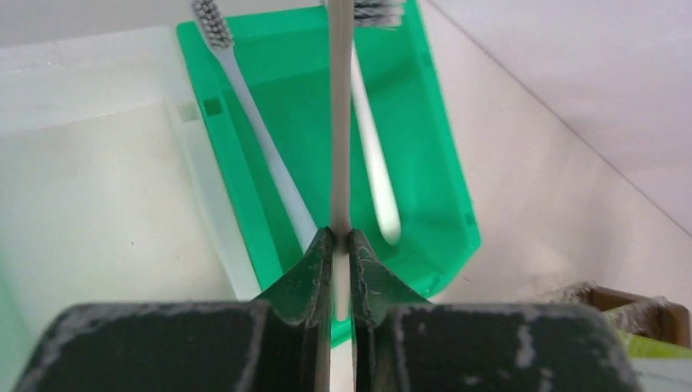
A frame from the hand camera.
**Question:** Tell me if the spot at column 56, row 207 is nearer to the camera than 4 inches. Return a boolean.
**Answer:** false

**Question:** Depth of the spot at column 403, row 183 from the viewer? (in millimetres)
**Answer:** ~231 millimetres

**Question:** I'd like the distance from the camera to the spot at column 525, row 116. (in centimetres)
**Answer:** ~32.4 centimetres

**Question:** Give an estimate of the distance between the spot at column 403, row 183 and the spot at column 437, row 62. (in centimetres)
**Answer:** ~11.8 centimetres

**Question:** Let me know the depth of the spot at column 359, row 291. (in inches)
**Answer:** ~3.3 inches

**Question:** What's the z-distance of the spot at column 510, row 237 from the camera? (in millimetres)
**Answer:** ~316 millimetres

